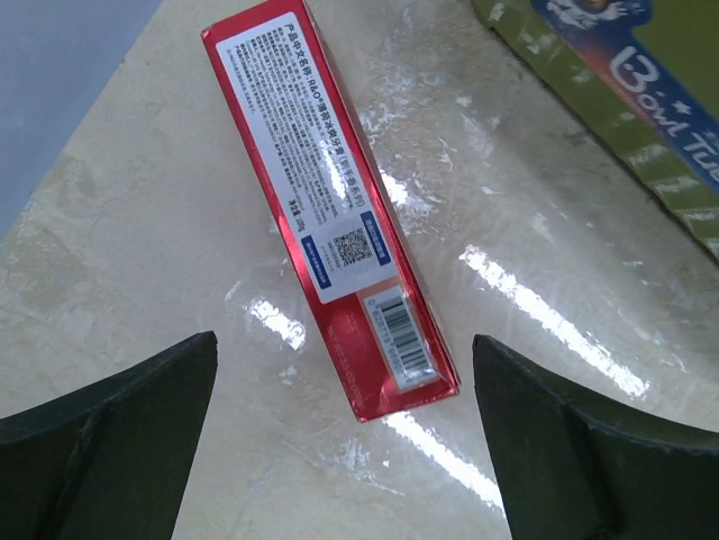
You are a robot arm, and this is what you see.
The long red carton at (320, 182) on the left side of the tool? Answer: yes
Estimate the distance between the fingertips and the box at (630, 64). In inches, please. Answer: 5.1 inches
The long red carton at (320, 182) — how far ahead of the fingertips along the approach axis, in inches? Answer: 2.9 inches
